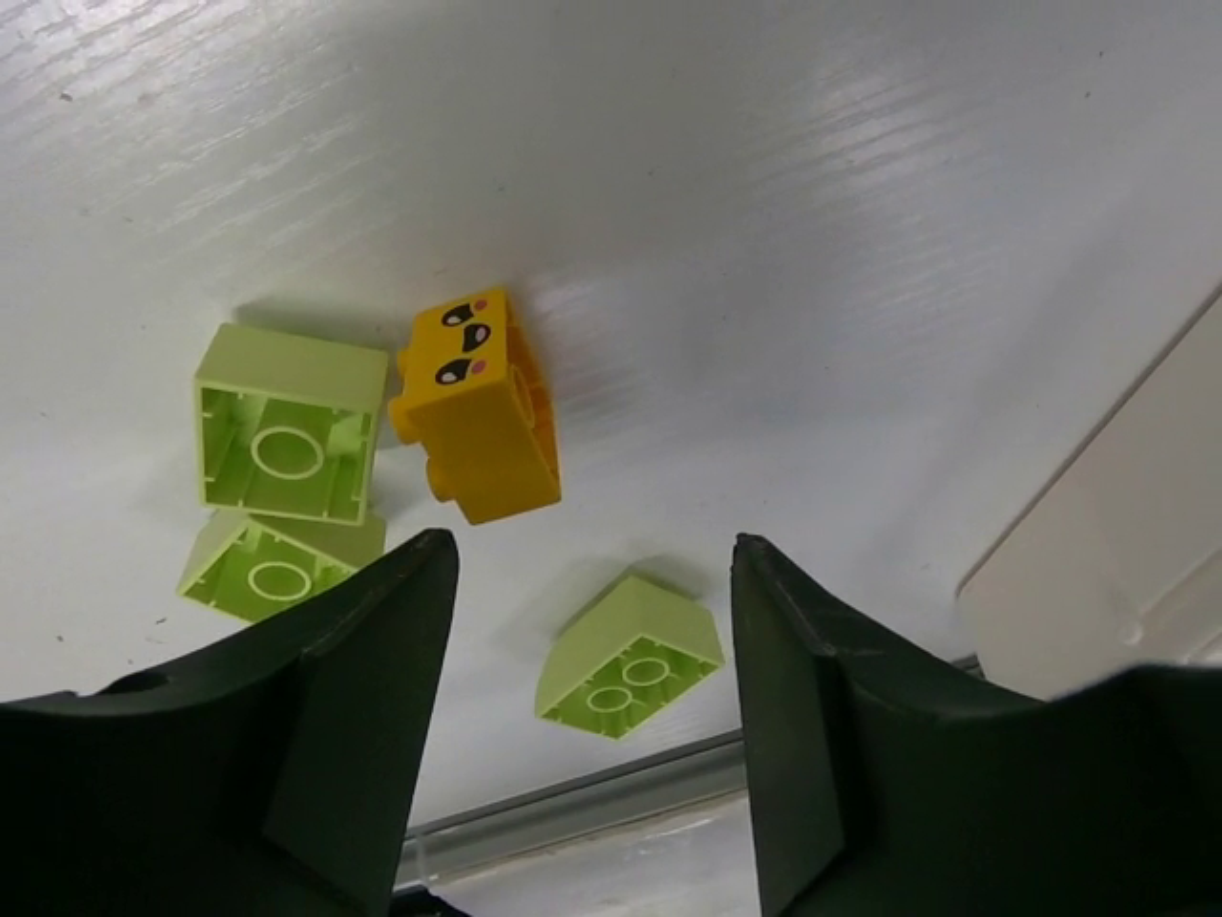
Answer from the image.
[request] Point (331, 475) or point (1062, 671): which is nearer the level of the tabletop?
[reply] Point (331, 475)
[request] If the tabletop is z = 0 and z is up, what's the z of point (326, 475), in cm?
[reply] 2.0 cm
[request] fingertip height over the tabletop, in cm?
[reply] 3.4 cm
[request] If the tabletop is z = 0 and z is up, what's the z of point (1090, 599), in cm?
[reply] 3.4 cm
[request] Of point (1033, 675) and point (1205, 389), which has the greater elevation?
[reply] Point (1033, 675)
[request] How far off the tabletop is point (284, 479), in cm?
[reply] 1.9 cm
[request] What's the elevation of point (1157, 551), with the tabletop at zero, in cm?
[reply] 3.6 cm
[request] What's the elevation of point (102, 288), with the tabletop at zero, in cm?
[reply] 0.0 cm
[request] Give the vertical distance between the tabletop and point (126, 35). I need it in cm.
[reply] 0.0 cm
